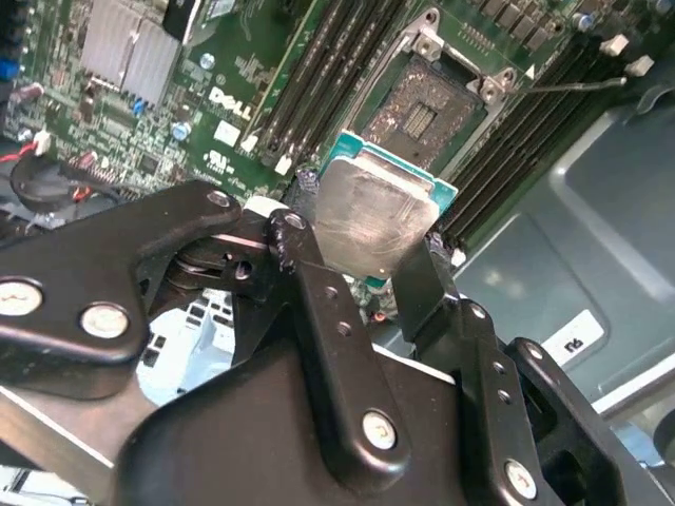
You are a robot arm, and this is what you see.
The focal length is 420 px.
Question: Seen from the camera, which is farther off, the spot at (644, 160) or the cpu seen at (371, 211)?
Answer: The spot at (644, 160) is farther.

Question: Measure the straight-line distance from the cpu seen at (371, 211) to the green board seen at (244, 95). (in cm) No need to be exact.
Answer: That's roughly 14 cm.

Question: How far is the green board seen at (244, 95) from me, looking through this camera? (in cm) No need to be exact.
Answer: Roughly 24 cm from the viewpoint.

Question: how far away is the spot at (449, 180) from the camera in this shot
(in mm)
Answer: About 272 mm from the camera.

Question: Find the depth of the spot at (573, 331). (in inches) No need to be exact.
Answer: 8 in.

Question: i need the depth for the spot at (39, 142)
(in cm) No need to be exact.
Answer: Depth: 26 cm.

